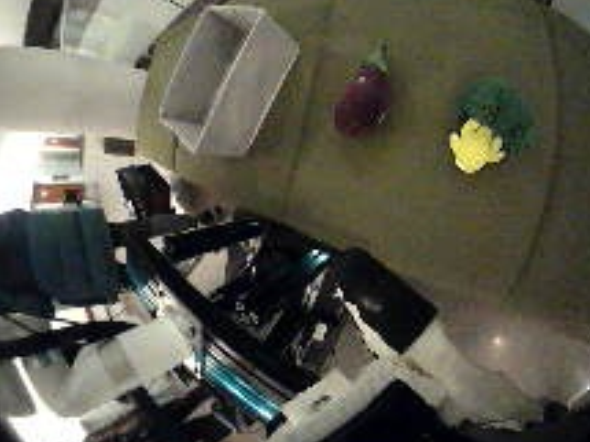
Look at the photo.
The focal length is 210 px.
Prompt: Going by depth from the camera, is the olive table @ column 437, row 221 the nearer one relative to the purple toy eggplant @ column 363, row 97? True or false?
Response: False.

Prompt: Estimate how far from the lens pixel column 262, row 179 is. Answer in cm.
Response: About 54 cm.

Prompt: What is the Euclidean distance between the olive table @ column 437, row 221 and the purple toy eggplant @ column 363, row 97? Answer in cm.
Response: About 27 cm.

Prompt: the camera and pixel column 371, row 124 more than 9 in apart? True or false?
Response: True.

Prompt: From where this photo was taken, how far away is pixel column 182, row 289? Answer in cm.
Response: About 36 cm.

